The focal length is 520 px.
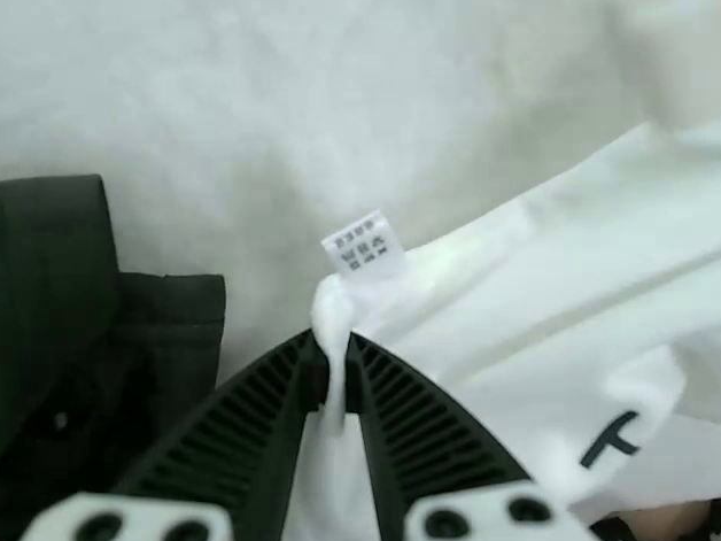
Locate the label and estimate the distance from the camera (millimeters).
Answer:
(364,242), 134 millimeters

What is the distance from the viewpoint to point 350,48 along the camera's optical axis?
114 millimetres

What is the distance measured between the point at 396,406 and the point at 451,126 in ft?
0.216

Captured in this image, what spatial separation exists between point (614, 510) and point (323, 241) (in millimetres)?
163

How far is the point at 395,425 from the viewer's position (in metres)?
0.098

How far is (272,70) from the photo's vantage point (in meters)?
0.115

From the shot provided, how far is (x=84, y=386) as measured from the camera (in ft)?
0.438

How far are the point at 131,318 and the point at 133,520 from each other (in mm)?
65

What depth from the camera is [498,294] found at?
0.467 feet

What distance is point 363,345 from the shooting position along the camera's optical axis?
0.421 feet

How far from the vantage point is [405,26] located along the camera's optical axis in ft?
0.369

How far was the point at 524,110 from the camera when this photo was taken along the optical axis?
12.3cm

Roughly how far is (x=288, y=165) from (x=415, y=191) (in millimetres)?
32

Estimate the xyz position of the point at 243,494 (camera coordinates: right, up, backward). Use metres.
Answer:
(-0.018, -0.035, -0.082)

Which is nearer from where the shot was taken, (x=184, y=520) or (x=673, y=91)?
(x=184, y=520)

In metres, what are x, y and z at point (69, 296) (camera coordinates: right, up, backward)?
(-0.062, -0.006, -0.111)

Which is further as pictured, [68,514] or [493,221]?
[493,221]

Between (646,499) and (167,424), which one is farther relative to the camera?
(646,499)
